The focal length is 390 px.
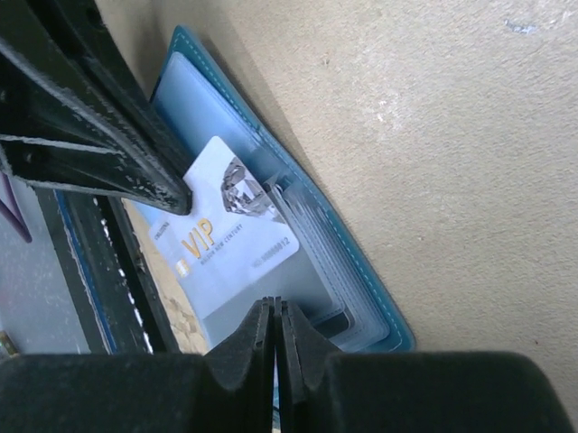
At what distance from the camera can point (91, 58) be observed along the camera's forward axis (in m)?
0.151

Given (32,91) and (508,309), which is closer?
(508,309)

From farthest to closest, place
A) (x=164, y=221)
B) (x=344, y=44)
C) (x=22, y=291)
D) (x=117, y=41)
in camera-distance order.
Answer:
(x=22, y=291), (x=117, y=41), (x=164, y=221), (x=344, y=44)

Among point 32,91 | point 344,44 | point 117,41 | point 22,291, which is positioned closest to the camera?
point 344,44

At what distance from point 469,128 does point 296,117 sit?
6.5 cm

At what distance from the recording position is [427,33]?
11.7 cm

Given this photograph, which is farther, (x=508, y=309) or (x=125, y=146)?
(x=125, y=146)

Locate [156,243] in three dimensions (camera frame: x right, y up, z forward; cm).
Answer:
(-6.9, -1.4, 20.2)

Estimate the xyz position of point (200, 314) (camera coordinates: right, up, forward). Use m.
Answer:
(-0.044, -0.049, 0.194)

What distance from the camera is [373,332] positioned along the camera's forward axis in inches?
5.36

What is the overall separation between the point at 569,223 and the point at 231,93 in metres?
0.120

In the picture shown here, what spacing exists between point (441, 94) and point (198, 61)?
0.314 feet

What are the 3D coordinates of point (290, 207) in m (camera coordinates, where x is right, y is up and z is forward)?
(0.000, 0.003, 0.148)

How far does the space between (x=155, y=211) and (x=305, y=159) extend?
0.289ft

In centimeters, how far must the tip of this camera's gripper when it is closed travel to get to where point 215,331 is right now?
5.6

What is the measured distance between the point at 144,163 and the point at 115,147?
0.014 meters

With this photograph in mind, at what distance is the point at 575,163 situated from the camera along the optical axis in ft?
0.326

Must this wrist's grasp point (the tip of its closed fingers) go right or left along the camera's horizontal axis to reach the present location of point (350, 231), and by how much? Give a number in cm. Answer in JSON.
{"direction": "right", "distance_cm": 2.8}

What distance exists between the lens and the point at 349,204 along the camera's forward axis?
14.7cm

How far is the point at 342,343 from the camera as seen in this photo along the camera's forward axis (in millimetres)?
140

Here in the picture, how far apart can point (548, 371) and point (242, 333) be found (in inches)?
3.49

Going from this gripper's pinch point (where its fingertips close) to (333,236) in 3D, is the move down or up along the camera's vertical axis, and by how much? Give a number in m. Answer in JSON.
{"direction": "up", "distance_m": 0.030}

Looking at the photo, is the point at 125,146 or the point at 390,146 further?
the point at 125,146

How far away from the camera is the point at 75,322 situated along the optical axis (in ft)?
1.194

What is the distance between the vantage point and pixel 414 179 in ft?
0.422

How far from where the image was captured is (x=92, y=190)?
0.564 feet

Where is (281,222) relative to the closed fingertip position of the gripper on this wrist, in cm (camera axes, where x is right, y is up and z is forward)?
(0.2, 3.5, 0.1)
